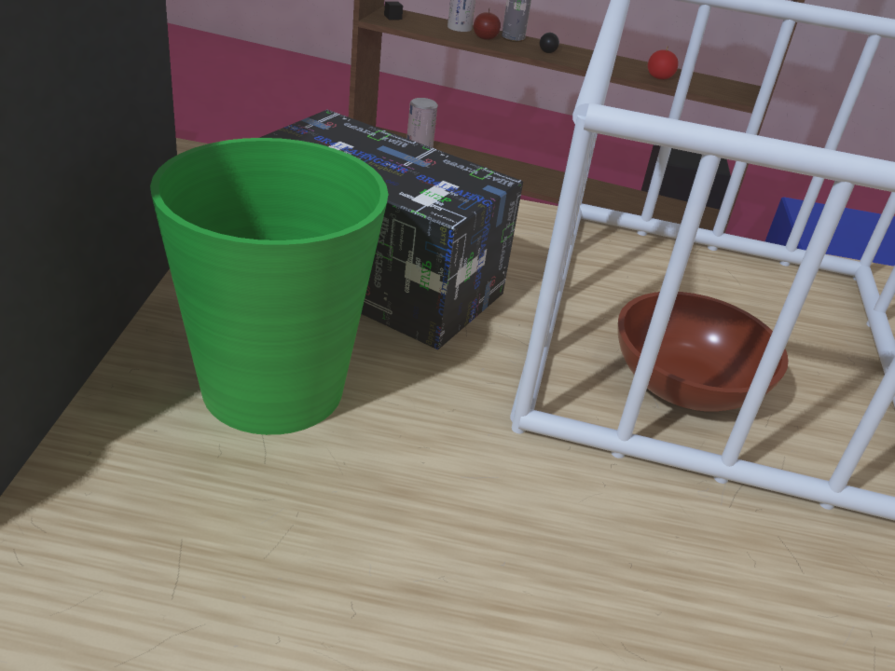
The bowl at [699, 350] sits 449 millimetres from the camera.
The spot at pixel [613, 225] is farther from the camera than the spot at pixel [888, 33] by 105 millimetres.
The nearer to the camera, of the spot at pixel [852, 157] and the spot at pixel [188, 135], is the spot at pixel [852, 157].
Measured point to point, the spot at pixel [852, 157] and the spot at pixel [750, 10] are 216 millimetres apart.
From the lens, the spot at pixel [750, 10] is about 469 millimetres away.
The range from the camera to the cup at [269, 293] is 316 millimetres.
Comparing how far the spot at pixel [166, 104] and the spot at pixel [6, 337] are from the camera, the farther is the spot at pixel [166, 104].
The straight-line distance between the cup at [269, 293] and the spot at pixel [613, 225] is 309 millimetres.
